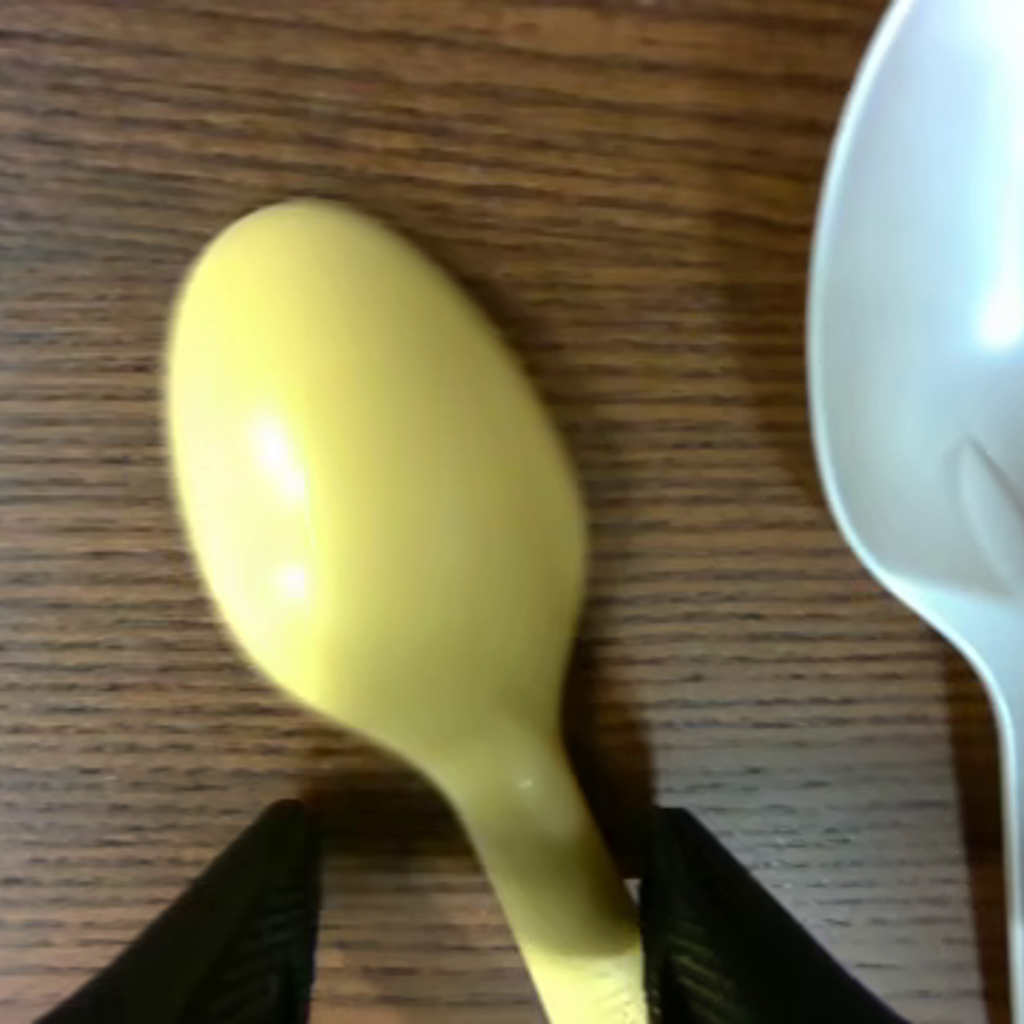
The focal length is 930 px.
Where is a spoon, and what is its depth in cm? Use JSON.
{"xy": [376, 479], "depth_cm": 7.6}
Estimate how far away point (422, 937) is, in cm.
10.1
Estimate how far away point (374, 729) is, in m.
0.08
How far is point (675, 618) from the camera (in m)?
0.10
